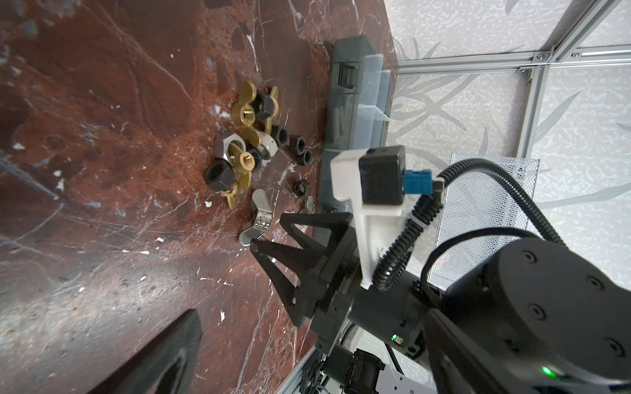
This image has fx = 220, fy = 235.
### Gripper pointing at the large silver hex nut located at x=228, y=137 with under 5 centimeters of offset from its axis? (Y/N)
N

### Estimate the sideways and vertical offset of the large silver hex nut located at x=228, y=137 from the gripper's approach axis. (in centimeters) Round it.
It's 7 centimeters left and 5 centimeters up.

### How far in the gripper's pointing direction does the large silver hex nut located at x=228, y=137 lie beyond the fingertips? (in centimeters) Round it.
Around 12 centimeters forward.

